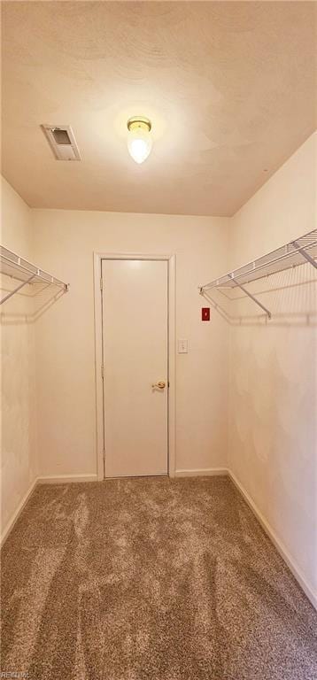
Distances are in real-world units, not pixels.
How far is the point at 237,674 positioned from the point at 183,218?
2909mm

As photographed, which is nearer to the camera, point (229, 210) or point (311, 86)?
point (311, 86)

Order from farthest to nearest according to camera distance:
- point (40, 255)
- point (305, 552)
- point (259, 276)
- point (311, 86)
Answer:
1. point (40, 255)
2. point (259, 276)
3. point (305, 552)
4. point (311, 86)

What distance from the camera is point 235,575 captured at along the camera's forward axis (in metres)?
1.61

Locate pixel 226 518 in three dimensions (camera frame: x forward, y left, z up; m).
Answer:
(2.11, -0.51, -1.33)

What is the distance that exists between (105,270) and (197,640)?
2.46 m

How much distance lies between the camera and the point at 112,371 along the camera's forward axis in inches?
103

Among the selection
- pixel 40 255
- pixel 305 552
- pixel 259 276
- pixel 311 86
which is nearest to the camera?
pixel 311 86

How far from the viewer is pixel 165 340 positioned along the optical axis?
265 centimetres

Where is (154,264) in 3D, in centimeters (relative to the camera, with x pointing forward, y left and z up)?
(261, 4, 70)

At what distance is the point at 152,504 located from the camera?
2.28m

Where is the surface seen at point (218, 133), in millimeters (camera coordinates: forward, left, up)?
(1474, -313, 1082)

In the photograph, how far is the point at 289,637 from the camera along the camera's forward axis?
4.30ft

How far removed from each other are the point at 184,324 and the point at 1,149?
182 cm

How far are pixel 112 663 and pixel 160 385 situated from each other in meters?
1.75

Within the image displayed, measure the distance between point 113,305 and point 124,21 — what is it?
1830mm

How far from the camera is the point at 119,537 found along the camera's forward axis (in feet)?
6.28

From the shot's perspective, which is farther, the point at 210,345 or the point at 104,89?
the point at 210,345

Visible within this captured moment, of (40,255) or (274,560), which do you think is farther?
(40,255)

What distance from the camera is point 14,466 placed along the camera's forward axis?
2.12 metres

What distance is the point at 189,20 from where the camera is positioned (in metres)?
0.93

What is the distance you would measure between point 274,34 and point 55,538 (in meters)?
2.81

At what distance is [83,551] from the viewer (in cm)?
180
